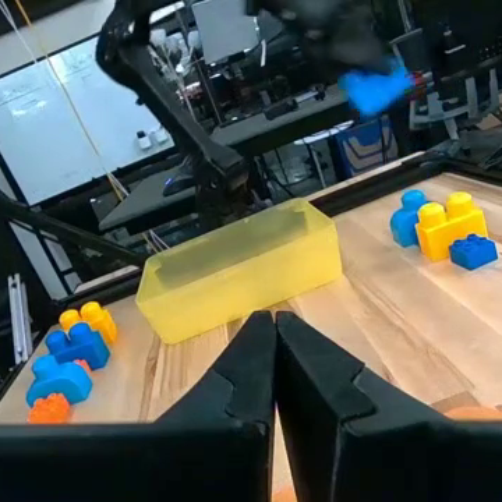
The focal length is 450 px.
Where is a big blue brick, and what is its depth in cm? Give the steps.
Pixel: (60, 378)
Edge pixels: (35, 381), (89, 378)
Apparent size = √((89 - 35)² + (381 - 378)²) = 54 px
Physical size ≈ 5.8 cm
Distance = focal length × physical size / apparent size = 450 × 5.8 / 54 = 48.3 cm
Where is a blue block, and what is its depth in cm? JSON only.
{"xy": [472, 251], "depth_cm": 45.2}
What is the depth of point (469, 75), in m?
2.236
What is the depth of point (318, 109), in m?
1.104
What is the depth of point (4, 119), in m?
2.815
